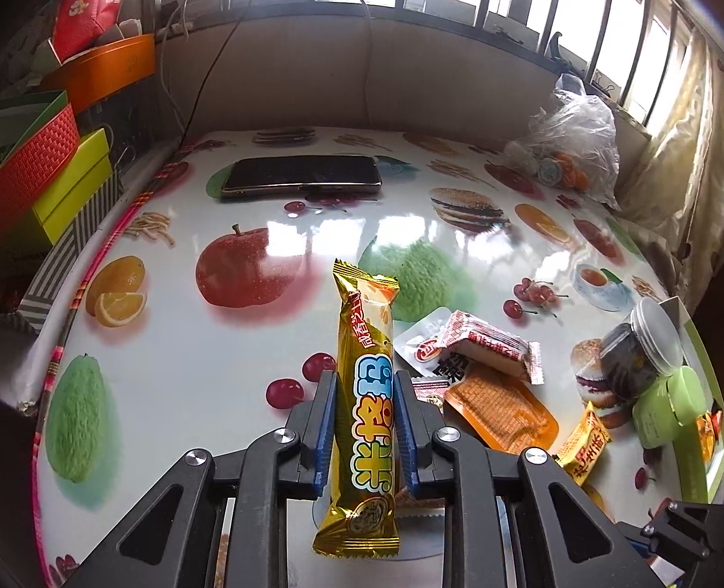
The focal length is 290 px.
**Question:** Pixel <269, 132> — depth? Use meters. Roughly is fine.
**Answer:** 0.37m.

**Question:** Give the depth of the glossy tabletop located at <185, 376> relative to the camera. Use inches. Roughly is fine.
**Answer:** 6in.

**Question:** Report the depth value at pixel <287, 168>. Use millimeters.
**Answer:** 284mm.

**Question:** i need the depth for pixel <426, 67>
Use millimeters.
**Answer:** 363mm.

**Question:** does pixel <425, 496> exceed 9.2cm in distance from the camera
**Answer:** Nope.

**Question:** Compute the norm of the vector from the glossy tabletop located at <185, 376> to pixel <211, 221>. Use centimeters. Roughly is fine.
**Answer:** 15cm.

